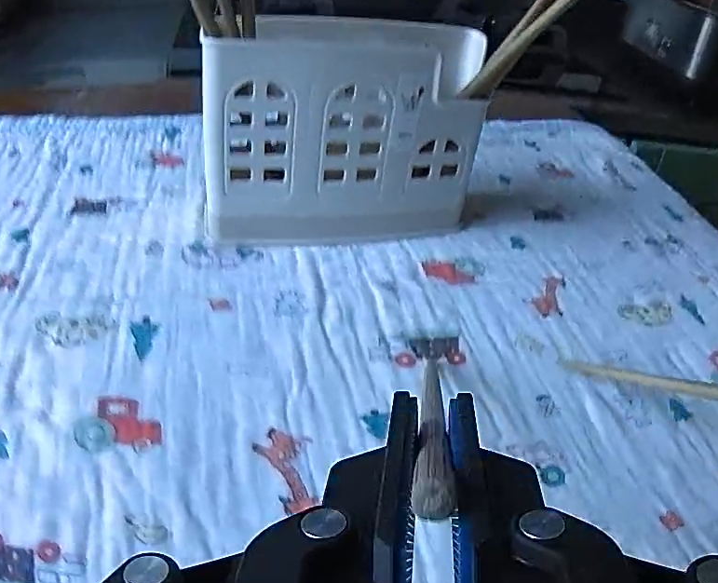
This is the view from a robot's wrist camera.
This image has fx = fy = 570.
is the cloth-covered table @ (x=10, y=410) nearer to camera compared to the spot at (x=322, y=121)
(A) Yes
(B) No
(A) Yes
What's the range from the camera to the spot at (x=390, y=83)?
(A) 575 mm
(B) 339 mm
(B) 339 mm
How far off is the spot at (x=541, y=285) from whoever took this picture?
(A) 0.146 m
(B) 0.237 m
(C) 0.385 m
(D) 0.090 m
(C) 0.385 m
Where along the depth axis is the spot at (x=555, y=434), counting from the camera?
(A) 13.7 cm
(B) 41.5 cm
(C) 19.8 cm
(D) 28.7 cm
(D) 28.7 cm
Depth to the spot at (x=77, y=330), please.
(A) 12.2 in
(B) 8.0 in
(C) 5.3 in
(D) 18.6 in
(A) 12.2 in
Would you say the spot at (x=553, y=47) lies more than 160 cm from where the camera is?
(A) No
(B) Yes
(A) No
